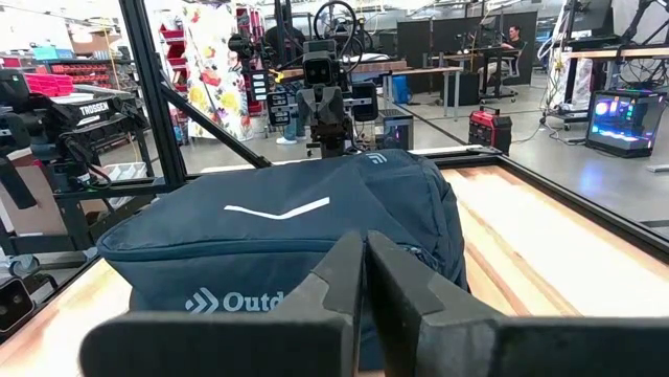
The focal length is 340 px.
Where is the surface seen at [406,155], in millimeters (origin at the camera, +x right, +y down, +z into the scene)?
(100, -46, 470)

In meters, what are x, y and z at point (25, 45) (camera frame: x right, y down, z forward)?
(-3.539, -1.643, 3.866)

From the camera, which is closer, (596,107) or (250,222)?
(250,222)

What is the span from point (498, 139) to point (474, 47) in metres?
2.031

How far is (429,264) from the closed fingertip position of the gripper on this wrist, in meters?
0.199

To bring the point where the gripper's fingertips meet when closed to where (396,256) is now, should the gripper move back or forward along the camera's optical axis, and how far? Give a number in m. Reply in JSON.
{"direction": "back", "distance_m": 0.025}

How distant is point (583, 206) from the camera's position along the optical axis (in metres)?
0.514

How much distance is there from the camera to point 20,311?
1.208 feet

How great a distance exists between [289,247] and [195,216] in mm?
123

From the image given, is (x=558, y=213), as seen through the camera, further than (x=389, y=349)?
Yes

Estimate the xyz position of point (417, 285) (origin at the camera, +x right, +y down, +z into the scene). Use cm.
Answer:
(1.7, 1.9, 6.9)

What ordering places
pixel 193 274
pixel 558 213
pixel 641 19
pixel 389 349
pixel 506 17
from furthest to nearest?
1. pixel 506 17
2. pixel 641 19
3. pixel 558 213
4. pixel 193 274
5. pixel 389 349

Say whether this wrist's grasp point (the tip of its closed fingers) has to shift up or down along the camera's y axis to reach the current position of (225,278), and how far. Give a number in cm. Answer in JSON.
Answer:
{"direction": "down", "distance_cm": 5.6}

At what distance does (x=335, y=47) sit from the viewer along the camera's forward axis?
0.586 meters

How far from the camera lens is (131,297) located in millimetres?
312

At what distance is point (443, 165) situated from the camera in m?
0.778

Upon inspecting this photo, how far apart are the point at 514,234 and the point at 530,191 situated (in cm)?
17.7

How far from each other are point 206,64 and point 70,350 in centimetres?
518.2

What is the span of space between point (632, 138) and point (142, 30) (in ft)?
13.536

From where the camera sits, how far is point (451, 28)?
191.67 inches

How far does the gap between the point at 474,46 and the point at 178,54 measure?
4.283m

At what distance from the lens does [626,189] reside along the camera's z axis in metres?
2.595

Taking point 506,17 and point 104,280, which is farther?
point 506,17

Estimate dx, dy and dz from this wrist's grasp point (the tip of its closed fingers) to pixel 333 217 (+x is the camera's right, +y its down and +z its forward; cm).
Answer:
(-1.1, 0.9, 21.9)

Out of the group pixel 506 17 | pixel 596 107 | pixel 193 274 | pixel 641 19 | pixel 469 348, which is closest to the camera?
pixel 469 348

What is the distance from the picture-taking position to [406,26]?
191.45 inches

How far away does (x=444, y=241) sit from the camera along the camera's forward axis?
0.315 m
